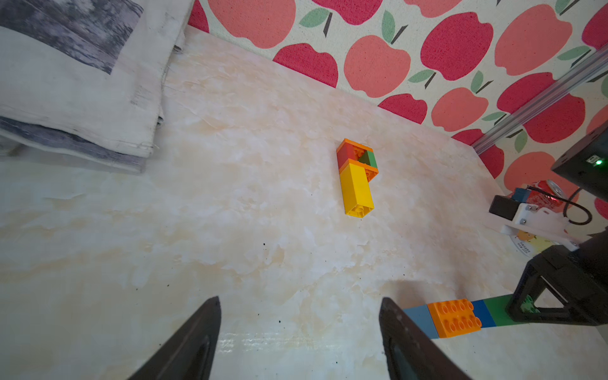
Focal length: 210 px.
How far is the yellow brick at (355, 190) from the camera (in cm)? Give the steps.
Real span: about 4.3 cm
Edge pixels: (342, 192), (369, 188)
Apparent span = sqrt((369 - 342)^2 + (192 - 188)^2) = 27 px
Distance from the camera = focal length * real span / apparent span = 210 * 4.3 / 27 = 33.4 cm
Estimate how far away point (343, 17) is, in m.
0.471
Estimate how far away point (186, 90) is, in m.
0.338
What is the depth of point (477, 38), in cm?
53.6
